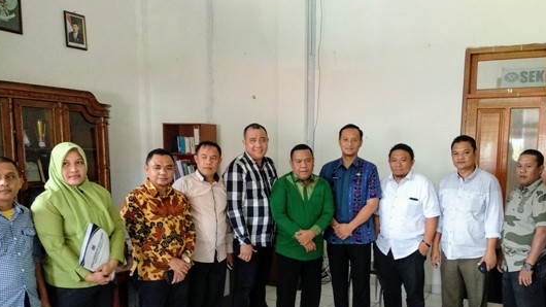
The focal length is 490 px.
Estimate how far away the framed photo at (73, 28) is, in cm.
597.7
